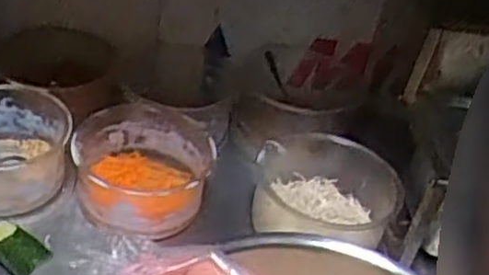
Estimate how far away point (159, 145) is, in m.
0.86
